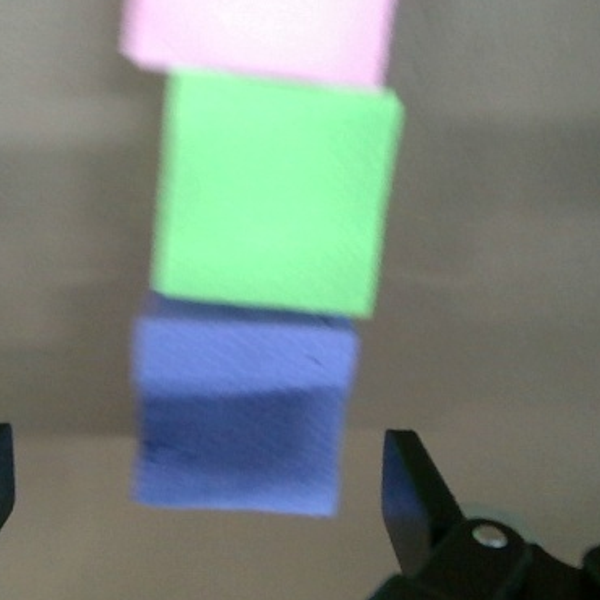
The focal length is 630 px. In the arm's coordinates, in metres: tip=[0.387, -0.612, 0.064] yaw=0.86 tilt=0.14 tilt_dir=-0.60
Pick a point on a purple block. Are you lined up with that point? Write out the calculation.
Purple block: pixel (242, 419)
Going straight down, the gripper lands at: (199, 453)
Gap right in the image ≈ 0.011 m
Gap up in the image ≈ 0.010 m
Image right, in the arm's axes = (cos(yaw), sin(yaw)) = (cos(0.86), sin(0.86)) = (0.652, 0.758)
Image up, in the arm's axes = (-sin(yaw), cos(yaw)) = (-0.758, 0.652)
Move = gap right × image right + gap up × image up = 0.011 × (0.652, 0.758) + 0.010 × (-0.758, 0.652) = (0.000, 0.015) m
Goal = tip + move = (0.387, -0.612) + (0.000, 0.015) = (0.387, -0.597) m
Length of the move = √(0.000² + 0.015²) = 0.015 m
Lined up (within 0.02 m)? 0.015 < 0.02, so yes
